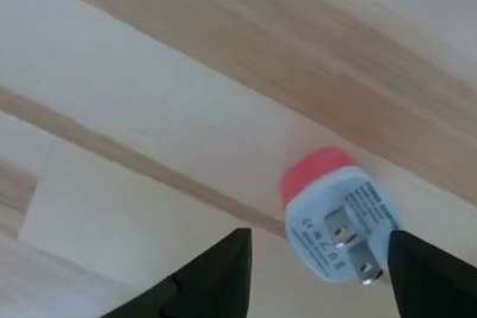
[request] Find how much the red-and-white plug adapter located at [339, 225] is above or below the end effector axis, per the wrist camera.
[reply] You need 0.005 m up.
